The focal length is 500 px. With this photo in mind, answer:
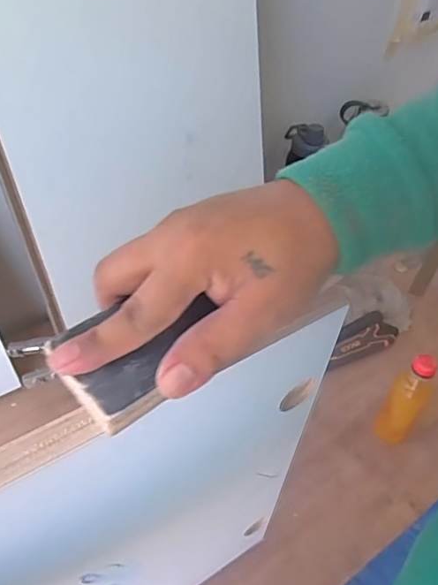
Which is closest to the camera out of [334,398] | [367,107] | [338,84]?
[334,398]

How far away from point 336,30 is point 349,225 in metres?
1.251

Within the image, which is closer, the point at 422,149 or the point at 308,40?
the point at 422,149

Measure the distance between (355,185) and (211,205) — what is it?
7.3 cm

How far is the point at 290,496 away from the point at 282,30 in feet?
3.827

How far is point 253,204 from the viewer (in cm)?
25.8

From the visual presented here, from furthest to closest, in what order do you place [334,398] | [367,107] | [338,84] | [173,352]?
[338,84] > [367,107] > [334,398] > [173,352]

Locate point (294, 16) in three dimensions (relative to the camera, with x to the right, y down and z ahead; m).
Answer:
(0.190, -0.691, 1.295)

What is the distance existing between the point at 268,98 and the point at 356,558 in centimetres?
127.2

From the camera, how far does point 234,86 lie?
682mm

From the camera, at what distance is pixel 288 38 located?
1.358 m

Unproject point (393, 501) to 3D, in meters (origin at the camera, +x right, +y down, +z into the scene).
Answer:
(0.250, 0.300, 0.698)

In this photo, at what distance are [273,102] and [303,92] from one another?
9.7 centimetres

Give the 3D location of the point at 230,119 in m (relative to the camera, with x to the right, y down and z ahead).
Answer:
(0.017, -0.235, 0.697)

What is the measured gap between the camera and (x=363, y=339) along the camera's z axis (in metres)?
0.881

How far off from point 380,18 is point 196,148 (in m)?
0.832

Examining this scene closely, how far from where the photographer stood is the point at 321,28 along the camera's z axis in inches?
51.50

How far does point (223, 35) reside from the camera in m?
0.651

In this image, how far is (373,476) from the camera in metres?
0.726

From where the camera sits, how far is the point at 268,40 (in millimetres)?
1374

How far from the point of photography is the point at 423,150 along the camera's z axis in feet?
0.832

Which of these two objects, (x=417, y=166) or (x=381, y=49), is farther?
(x=381, y=49)
